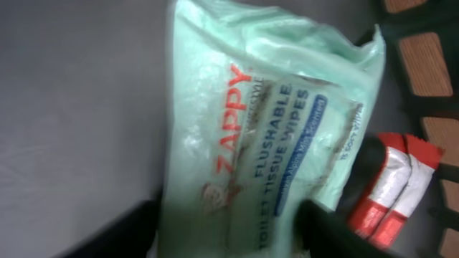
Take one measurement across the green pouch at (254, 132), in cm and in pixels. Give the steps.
True size ~ 7.3 cm
Edge pixels: (173, 127), (362, 140)
Size in pixels = sqrt((362 - 173)**2 + (140 - 127)**2) = 189 px
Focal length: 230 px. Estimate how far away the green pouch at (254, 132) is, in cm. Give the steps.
Depth = focal length * true size / size in pixels = 230 * 7.3 / 189 = 8.9 cm
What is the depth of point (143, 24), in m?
0.082
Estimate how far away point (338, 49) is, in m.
0.091
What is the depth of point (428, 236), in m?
0.124
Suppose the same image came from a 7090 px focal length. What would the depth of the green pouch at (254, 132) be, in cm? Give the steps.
Depth = focal length * true size / size in pixels = 7090 * 7.3 / 189 = 273.8 cm
